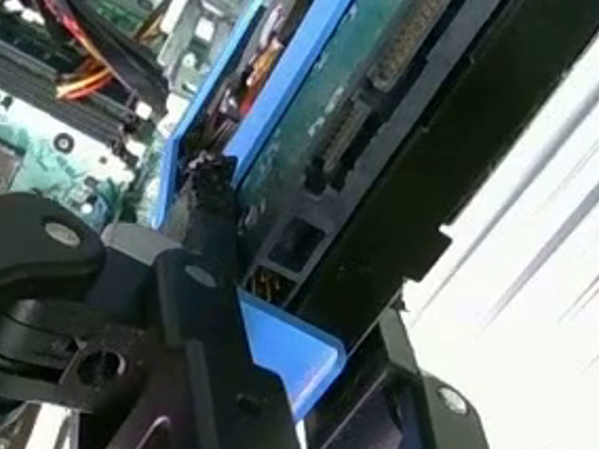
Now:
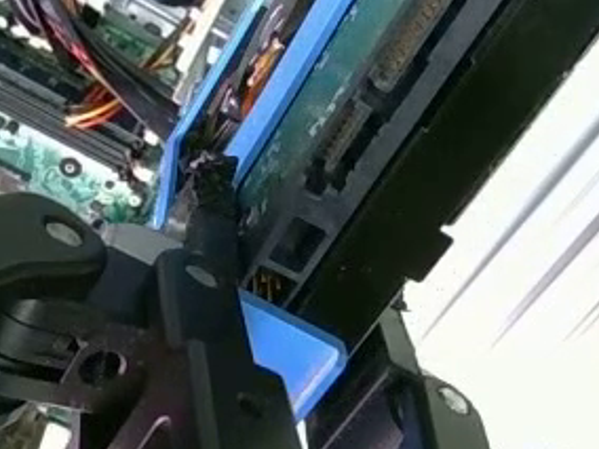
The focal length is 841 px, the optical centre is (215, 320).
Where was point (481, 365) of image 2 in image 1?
[476, 345]
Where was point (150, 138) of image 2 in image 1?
[142, 111]
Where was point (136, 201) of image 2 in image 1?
[129, 177]
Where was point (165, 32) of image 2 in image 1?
[155, 5]
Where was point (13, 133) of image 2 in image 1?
[7, 109]
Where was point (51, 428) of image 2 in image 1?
[46, 408]
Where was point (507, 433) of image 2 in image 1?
[502, 414]
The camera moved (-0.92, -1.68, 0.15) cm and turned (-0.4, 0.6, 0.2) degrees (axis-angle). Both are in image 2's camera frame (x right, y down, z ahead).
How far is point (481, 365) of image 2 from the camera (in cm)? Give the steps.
In image 1: (476, 345)
Lens distortion: small
Without the rotation = (476, 345) rotated by (0.4, -0.6, -0.2) degrees = (466, 338)
Shift in y = 338 - 365 = -27 px
Pixels from centre = 338 - 320 = 18 px
Depth = (focal length * move down - pixels from centre * move ahead) / shift = (841 * (-1.68) - 18 * 0.15) / (-27) = (-1412.88 - 2.7) / (-27) = -1415.58 / (-27) = 52.4 cm
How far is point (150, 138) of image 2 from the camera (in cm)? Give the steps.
In image 1: (142, 111)
Lens distortion: small
Without the rotation = (142, 111) rotated by (0.4, -0.6, -0.2) degrees = (132, 105)
Shift in y = 105 - 138 = -33 px
Pixels from centre = 105 - 320 = -215 px
Depth = (focal length * move down - pixels from centre * move ahead) / shift = (841 * (-1.68) - (-215) * 0.15) / (-33) = (-1412.88 - (-32.25)) / (-33) = -1380.63 / (-33) = 41.8 cm
